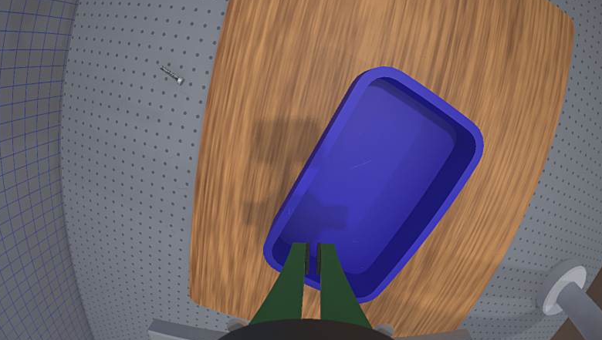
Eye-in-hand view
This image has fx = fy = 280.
Quick one: depth of the tray seen at [377, 180]? No need to be exact. Spell it out.
=> twenty-five centimetres
Compute the depth of the surface at [477, 269] in camera coordinates. No need to be exact. Spell it out.
=> twenty-seven centimetres
What's the camera depth reading for the surface at [542, 173]? No need to be exact. Spell it out.
=> twenty-four centimetres
From the camera's viewpoint, is the surface at [336, 36] closer in than the surface at [401, 332]?
=> yep
Compute the depth of the bolt seen at [179, 79] in camera coordinates. No need to be exact. Spell it out.
=> twenty-three centimetres
